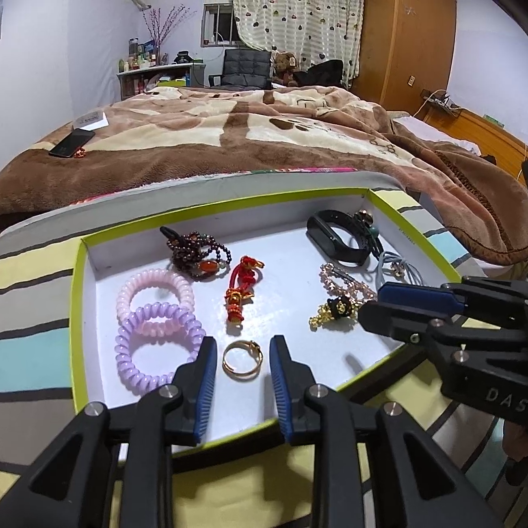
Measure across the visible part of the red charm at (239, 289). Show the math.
Physical size ≈ 1.7 cm
Edge pixels: (229, 286), (253, 294)
Apparent size = √((253 - 229)² + (294 - 286)²) = 25 px
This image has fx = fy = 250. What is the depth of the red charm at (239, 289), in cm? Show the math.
Distance = focal length × physical size / apparent size = 250 × 1.7 / 25 = 17.0 cm
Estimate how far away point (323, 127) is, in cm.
71.5
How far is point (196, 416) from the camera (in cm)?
7.0
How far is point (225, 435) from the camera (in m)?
0.108
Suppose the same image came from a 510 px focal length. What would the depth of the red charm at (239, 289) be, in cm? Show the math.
Distance = focal length × physical size / apparent size = 510 × 1.7 / 25 = 34.7 cm
